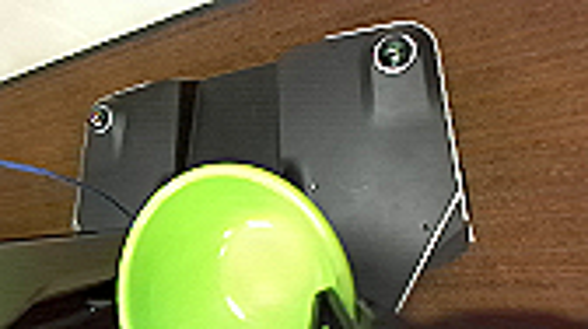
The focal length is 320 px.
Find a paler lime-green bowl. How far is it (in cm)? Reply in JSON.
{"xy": [232, 253], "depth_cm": 18.4}
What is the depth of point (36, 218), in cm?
101.1
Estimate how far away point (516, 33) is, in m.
0.61
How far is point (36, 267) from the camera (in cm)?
16.9
